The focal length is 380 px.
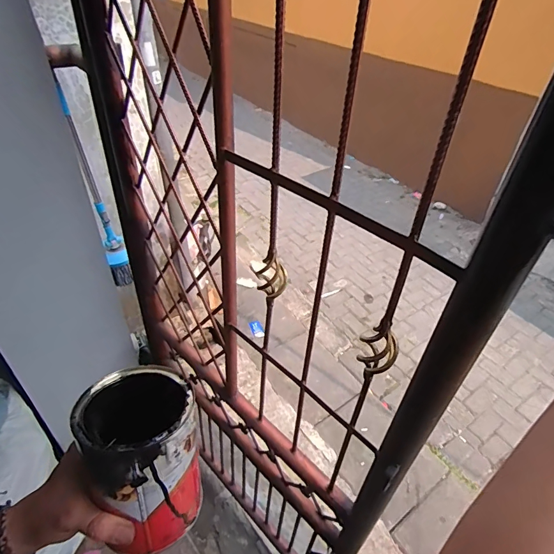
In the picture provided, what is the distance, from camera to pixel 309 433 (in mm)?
1967

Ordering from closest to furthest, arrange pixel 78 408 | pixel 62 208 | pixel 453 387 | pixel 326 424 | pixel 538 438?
pixel 538 438 < pixel 78 408 < pixel 453 387 < pixel 62 208 < pixel 326 424

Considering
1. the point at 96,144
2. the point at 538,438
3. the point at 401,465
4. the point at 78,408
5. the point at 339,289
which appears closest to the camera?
the point at 538,438

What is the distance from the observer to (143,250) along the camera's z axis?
3.498 feet

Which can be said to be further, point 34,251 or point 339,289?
point 339,289

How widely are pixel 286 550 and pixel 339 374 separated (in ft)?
4.048

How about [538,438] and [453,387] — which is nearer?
[538,438]

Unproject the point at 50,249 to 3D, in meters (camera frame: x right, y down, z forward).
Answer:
(-0.675, -0.081, 1.119)

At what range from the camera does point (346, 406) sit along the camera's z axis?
2.280 meters

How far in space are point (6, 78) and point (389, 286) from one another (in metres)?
2.486

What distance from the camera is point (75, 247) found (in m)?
1.156

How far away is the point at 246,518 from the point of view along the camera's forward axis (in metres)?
1.504

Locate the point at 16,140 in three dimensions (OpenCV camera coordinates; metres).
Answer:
(-0.661, -0.346, 0.955)

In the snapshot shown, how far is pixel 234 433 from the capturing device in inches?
47.29

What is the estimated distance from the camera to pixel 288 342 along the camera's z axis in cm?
246.2

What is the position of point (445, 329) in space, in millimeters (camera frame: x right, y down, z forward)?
(199, 62, 445)

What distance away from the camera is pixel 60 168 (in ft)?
3.437

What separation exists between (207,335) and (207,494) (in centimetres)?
135.4

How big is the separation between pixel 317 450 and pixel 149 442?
1777 mm

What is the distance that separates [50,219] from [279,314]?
184.0 centimetres

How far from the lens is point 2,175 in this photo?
982 mm

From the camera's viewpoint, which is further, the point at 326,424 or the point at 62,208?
the point at 326,424

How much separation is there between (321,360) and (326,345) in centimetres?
10.3
